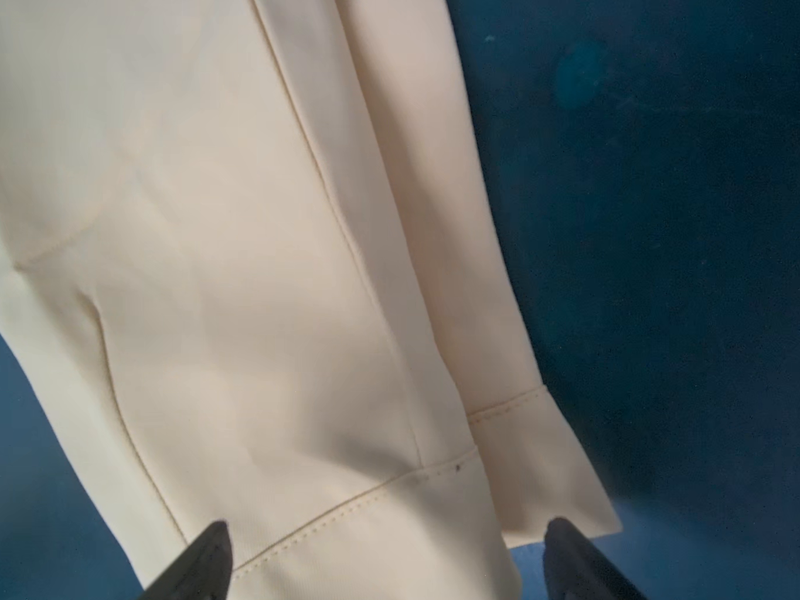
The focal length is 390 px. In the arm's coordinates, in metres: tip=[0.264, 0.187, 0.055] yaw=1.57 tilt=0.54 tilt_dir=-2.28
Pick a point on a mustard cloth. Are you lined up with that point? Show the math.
Mustard cloth: pixel (199, 155)
Where the gripper would land: (405, 503)
Error right in the image ≈ -0.065 m
Error up in the image ≈ 0.093 m
Image right, in the arm's axes = (cos(yaw), sin(yaw)) = (cos(1.57), sin(1.57)) = (0.001, 1.000)
Image up, in the arm's axes = (-sin(yaw), cos(yaw)) = (-1.000, 0.001)
Move = error right · image right + error up · image up = -0.065 · (0.001, 1.000) + 0.093 · (-1.000, 0.001) = (-0.093, -0.065) m
New position = tip + move = (0.264, 0.187) + (-0.093, -0.065) = (0.171, 0.122) m
Distance to move = √((-0.093)² + (-0.065)²) = 0.113 m
Lined up (within 0.02 m)? 0.113 ≥ 0.02, so no
